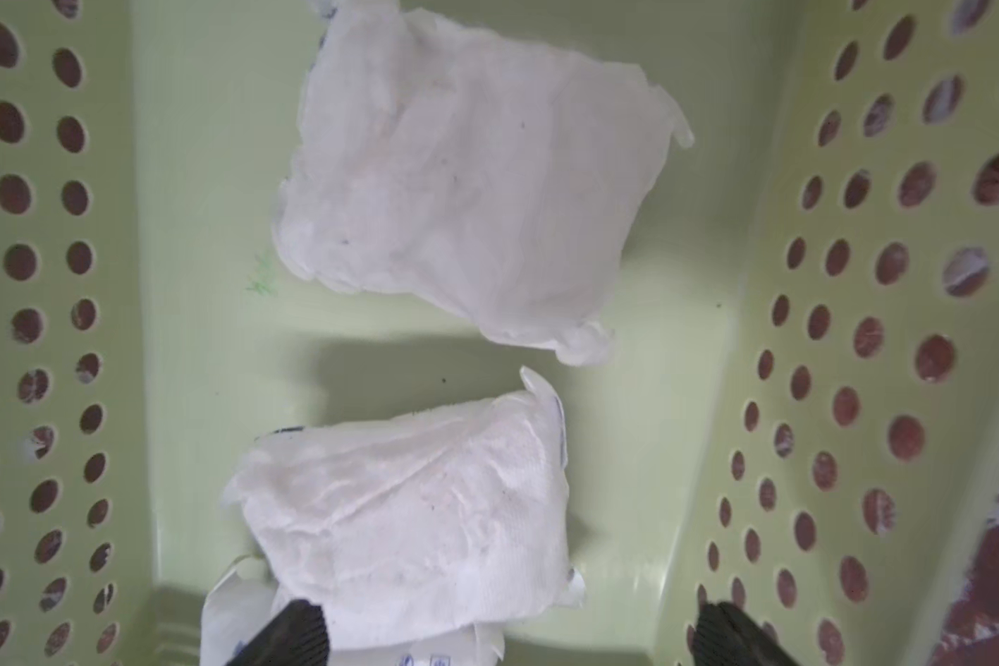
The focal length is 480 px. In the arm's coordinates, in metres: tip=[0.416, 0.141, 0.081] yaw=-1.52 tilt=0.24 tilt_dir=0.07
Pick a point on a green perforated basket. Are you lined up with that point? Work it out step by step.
Green perforated basket: pixel (916, 79)
Where the gripper would land: (514, 500)
Offset right in the image ≈ 0.087 m
Offset up in the image ≈ 0.102 m
Image right, in the arm's axes = (cos(yaw), sin(yaw)) = (cos(-1.52), sin(-1.52)) = (0.051, -0.999)
Image up, in the arm's axes = (-sin(yaw), cos(yaw)) = (0.999, 0.051)
Move = offset right × image right + offset up × image up = 0.087 × (0.051, -0.999) + 0.102 × (0.999, 0.051) = (0.106, -0.082) m
Target = tip + move = (0.416, 0.141) + (0.106, -0.082) = (0.522, 0.059) m
Distance to move = √(0.106² + (-0.082)²) = 0.134 m
Lined up (within 0.02 m)? 0.134 ≥ 0.02, so no
